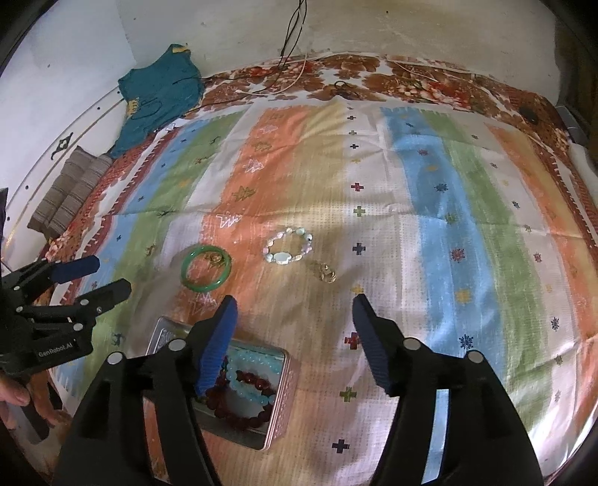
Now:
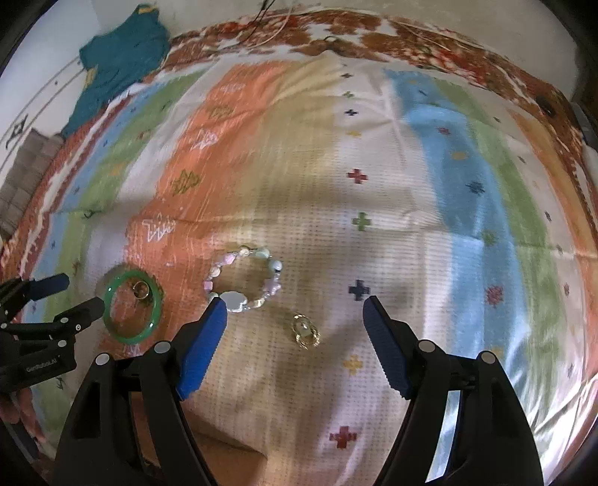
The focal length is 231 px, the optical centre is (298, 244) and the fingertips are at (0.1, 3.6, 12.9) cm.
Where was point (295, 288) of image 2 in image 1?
[321, 249]
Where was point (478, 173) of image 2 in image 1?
[445, 178]
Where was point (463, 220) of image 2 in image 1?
[430, 208]
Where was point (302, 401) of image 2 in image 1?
[326, 315]
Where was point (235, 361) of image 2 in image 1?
[283, 293]
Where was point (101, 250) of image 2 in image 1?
[179, 235]
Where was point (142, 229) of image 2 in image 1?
[215, 220]
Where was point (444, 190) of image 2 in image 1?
[418, 191]
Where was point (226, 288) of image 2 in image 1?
[278, 251]
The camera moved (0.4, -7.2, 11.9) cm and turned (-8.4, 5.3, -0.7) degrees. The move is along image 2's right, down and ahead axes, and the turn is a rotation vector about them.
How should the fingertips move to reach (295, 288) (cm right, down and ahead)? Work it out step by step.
Same point in image 1: (321, 249)
Lens distortion: small
Without the rotation = (321, 249) rotated by (8.4, -5.3, 0.7) degrees = (300, 215)
Shift in y = 215 - 288 = -73 px
Pixels from centre = 215 - 244 = -29 px
Depth = (focal length * move down - pixels from centre * move ahead) / shift = (231 * (-7.2) - (-29) * 11.9) / (-73) = (-1663.2 - (-345.1)) / (-73) = -1318.1 / (-73) = 18.1 cm
Right of the camera = (x - centre x) * depth / focal length = (295 - 298) * 18.1 / 231 = -0.2 cm
Down from the camera = (y - centre y) * depth / focal length = (288 - 244) * 18.1 / 231 = 3.4 cm
Offset = (right, down, depth) - fingertips = (-0.2, 3.4, 18.1) - (0.1, 3.6, 12.9) = (-0.3, -0.2, 5.2) cm
Between the fingers? no
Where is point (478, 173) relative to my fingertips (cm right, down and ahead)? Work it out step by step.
Same point in image 1: (445, 178)
Lens distortion: too large to triangulate
Estimated depth ≈ 21.2 cm
Right of the camera ≈ 22.4 cm
Down from the camera ≈ -8.9 cm
Offset = (right, down, depth) - fingertips = (22.4, -8.9, 21.2) - (0.1, 3.6, 12.9) = (22.3, -12.5, 8.3) cm
Between the fingers? no
